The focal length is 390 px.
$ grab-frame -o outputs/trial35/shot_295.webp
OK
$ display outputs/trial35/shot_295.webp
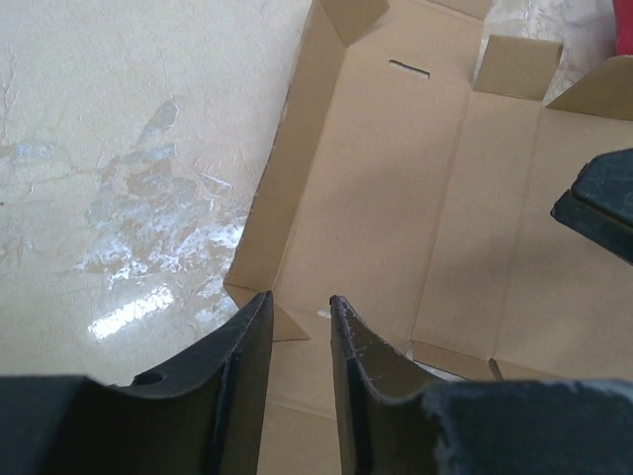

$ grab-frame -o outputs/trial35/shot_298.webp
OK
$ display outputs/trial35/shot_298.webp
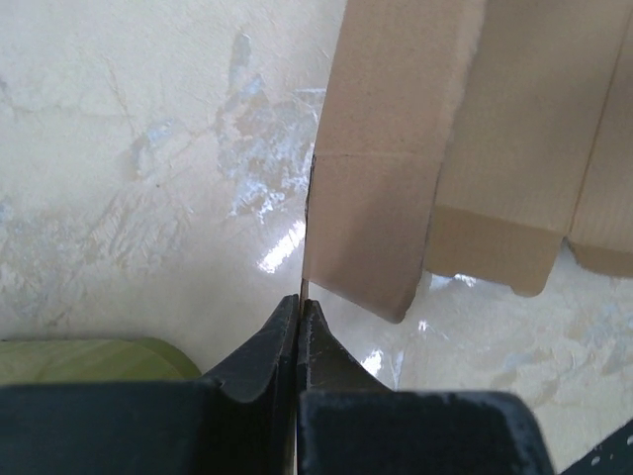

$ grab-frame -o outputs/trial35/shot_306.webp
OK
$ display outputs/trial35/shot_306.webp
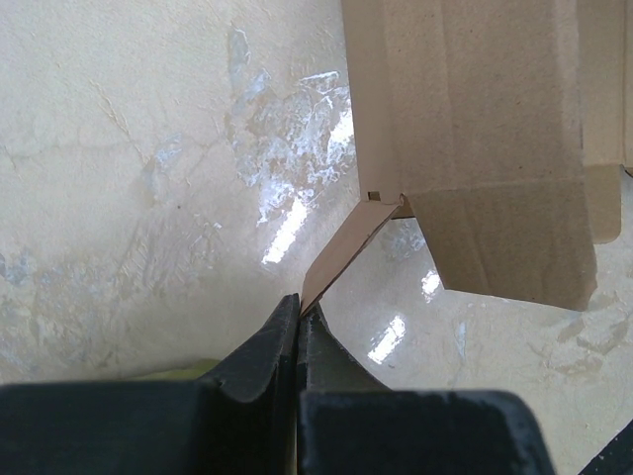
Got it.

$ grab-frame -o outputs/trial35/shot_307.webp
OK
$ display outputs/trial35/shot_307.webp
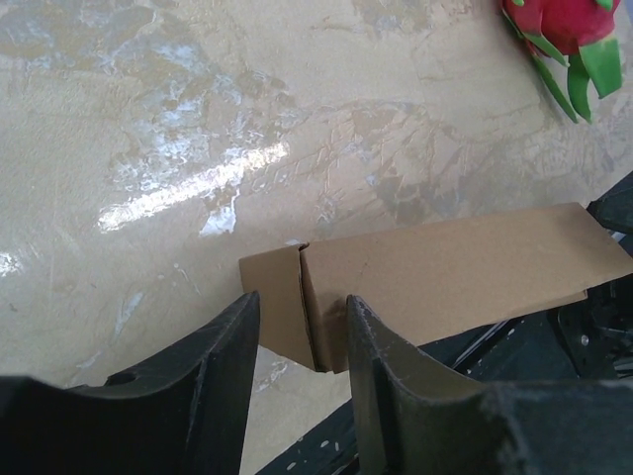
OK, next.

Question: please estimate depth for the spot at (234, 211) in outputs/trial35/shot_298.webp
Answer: 25.9cm

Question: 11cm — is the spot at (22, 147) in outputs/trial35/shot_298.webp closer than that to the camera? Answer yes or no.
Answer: no

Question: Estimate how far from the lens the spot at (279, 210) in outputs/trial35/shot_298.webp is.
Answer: 25.3cm

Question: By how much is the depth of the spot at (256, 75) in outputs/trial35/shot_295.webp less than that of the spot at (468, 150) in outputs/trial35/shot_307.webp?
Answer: 6.9cm

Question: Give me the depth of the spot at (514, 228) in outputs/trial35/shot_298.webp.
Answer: 20.2cm

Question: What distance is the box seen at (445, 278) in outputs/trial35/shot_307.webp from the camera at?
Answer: 17.1cm

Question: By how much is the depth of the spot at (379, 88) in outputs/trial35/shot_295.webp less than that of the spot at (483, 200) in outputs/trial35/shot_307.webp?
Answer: 6.2cm

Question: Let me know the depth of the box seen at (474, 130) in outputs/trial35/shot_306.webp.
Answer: 9.7cm

